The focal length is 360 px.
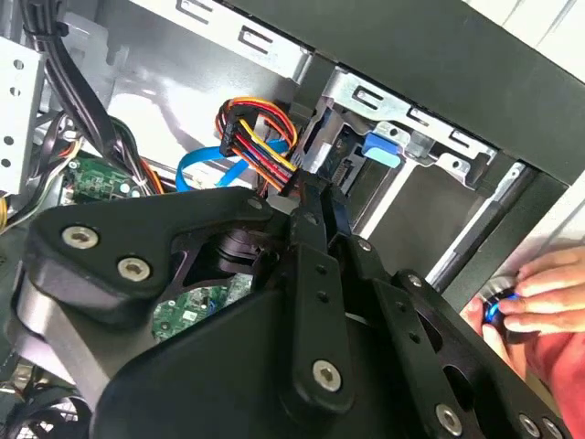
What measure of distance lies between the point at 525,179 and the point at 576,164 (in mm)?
21

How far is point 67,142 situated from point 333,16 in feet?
0.754

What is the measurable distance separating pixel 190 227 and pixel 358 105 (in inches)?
3.46

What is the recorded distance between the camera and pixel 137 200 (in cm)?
8.6

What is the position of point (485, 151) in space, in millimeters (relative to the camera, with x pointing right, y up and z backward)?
(85, 29, -157)

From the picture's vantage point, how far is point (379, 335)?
0.086m

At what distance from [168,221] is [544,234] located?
0.445 meters

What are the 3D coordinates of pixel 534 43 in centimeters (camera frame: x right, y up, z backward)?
(20.6, 14.7, -30.3)

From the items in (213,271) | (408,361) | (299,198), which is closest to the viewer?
(408,361)

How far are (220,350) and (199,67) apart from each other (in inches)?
10.58

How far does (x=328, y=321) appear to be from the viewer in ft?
0.246

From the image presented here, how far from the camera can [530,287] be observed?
0.381 m

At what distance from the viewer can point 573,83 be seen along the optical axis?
0.463 ft

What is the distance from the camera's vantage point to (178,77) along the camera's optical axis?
0.287 metres

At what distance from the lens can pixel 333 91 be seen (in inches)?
5.47

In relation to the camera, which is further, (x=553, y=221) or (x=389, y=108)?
(x=553, y=221)

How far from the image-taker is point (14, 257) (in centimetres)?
30.1

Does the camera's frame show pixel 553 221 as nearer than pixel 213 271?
No

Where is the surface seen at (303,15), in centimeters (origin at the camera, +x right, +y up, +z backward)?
(0.4, 6.9, -12.2)

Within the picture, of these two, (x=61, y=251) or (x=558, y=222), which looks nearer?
(x=61, y=251)

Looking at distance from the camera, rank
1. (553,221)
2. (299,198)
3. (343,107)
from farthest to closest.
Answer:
(553,221) → (343,107) → (299,198)

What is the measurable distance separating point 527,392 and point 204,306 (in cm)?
32.5

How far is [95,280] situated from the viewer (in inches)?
2.49
